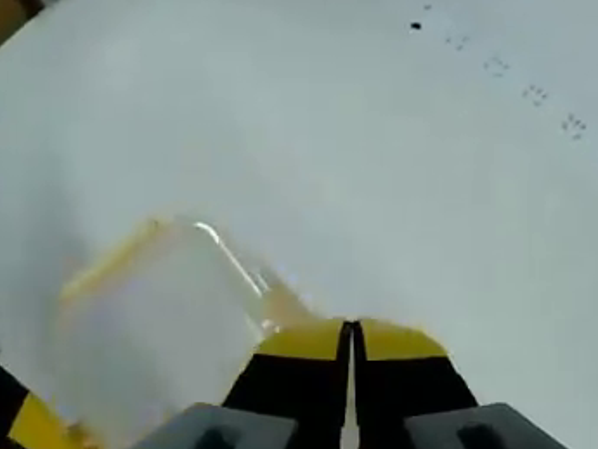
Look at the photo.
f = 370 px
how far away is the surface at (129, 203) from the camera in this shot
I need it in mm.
From where the picture was taken, the surface at (129, 203) is about 254 millimeters away.
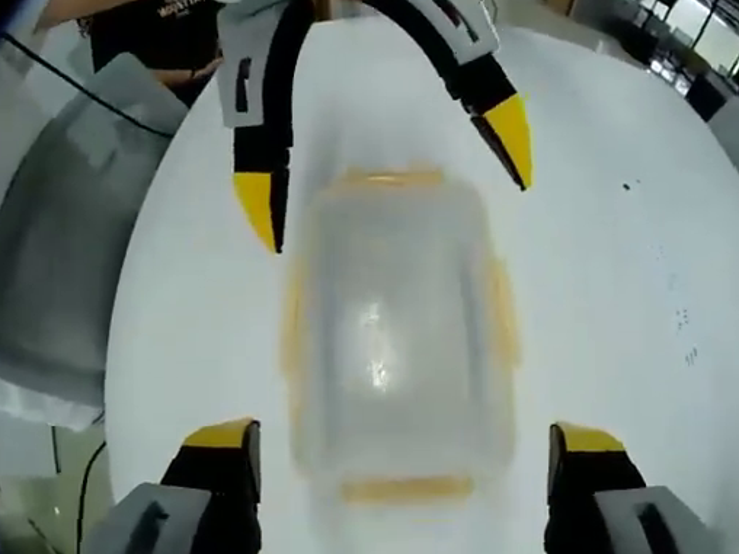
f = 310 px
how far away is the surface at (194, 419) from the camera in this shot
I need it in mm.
From where the picture was taken, the surface at (194, 419) is about 197 millimeters away.
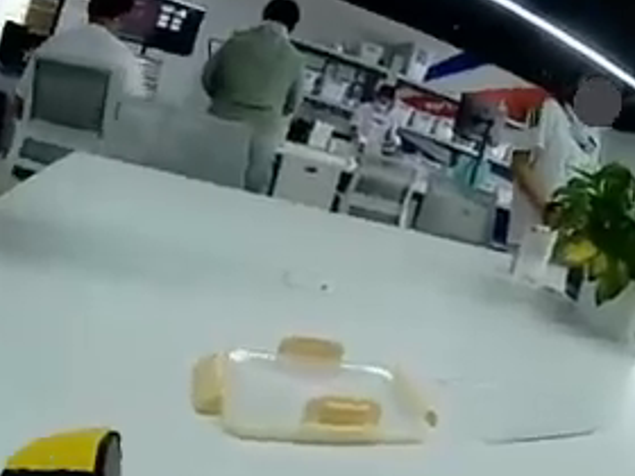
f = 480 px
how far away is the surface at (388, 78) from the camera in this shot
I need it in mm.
From where the picture was taken, the surface at (388, 78) is about 5786 millimeters away.
